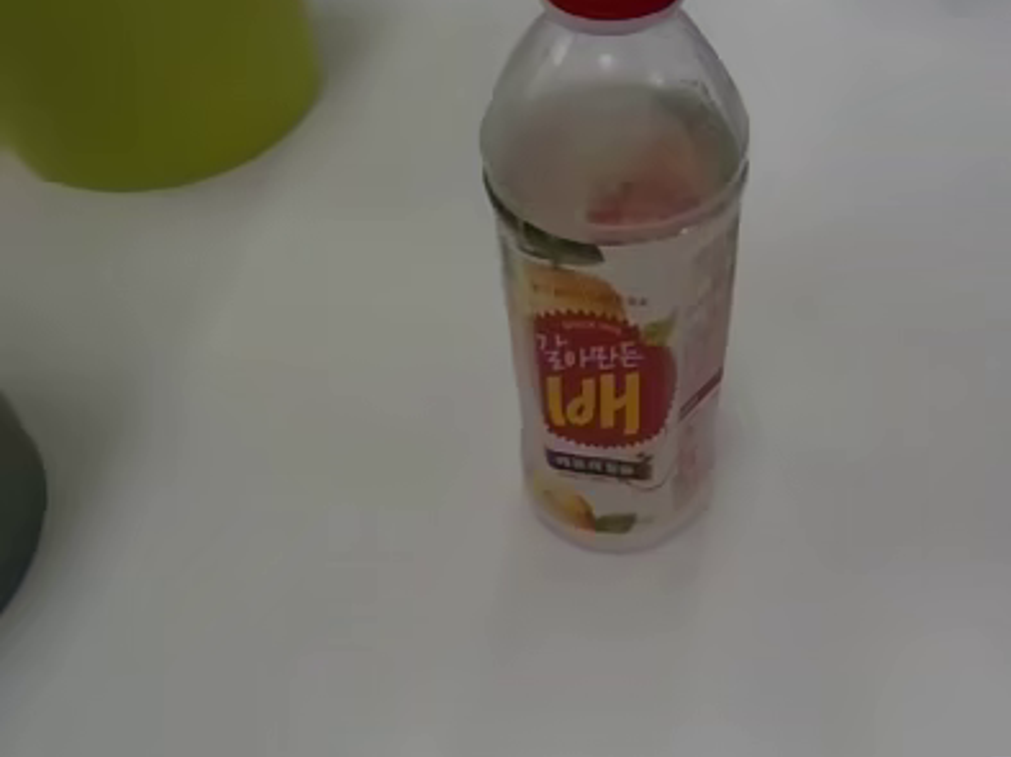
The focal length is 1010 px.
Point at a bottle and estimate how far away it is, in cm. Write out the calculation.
Position in the image: (614, 160)
Endpoints: (497, 211), (744, 178)
Span in pixels = √((744 - 497)² + (211 - 178)²) = 249 px
Physical span ≈ 6.1 cm
Depth = focal length · physical span / span in pixels = 1010 · 6.1 / 249 = 24.7 cm
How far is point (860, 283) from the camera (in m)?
0.429
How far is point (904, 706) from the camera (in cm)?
32.3
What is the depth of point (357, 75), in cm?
51.6
